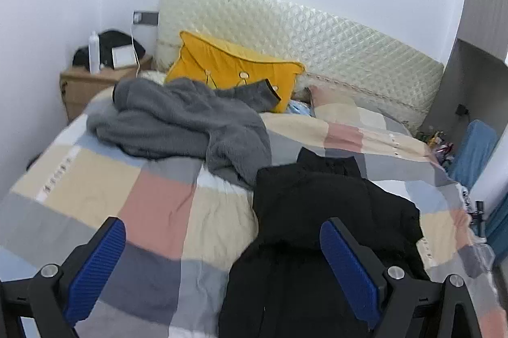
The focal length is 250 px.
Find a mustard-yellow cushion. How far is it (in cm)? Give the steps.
Pixel: (236, 65)
Edge pixels: (178, 55), (294, 89)
Span in the image = √((294 − 178)² + (89 − 55)²) = 121 px
Physical span ≈ 57.9 cm
Distance from the camera = focal length × physical span / span in the image = 250 × 57.9 / 121 = 119.6 cm
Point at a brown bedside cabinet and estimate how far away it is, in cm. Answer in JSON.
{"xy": [82, 85], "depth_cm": 110.9}
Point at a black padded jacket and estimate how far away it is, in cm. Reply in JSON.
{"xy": [309, 271], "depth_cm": 44.5}
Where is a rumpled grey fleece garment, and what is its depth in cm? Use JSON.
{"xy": [184, 129], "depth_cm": 76.4}
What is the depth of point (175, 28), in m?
1.192
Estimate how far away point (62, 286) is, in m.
0.060
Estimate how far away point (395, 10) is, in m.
0.991
